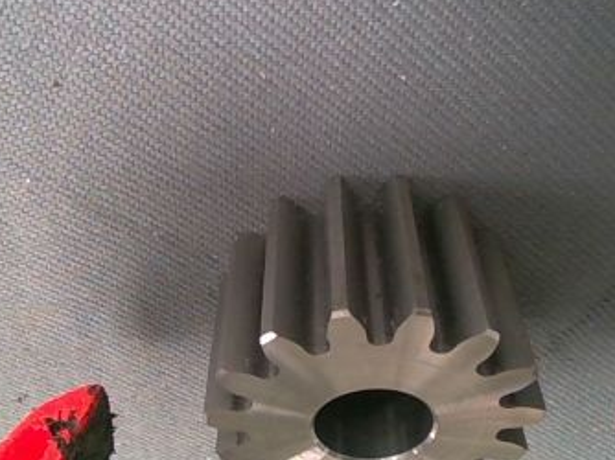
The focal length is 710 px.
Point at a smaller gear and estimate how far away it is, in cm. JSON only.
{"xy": [371, 357], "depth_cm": 7.9}
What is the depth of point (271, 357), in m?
0.079
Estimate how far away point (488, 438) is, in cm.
8.8
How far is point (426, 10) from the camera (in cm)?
7.9
